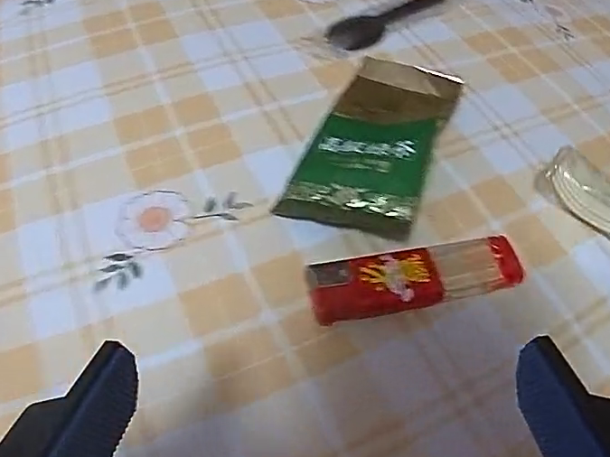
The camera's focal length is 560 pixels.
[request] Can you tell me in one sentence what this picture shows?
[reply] A green and gold packet, a red container with a clear section, a dark spoon and a partly visible clear item lie on a checked, flowered cloth, with two dark gripper fingers at the bottom corners.
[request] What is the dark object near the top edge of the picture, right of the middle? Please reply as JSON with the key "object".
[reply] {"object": "black spoon"}
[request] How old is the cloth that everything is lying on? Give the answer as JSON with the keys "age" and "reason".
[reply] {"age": null, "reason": "I can't tell the cloth's age from a photo."}
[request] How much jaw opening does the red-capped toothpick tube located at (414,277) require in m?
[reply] around 0.023 m
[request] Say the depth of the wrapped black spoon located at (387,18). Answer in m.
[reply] around 0.333 m
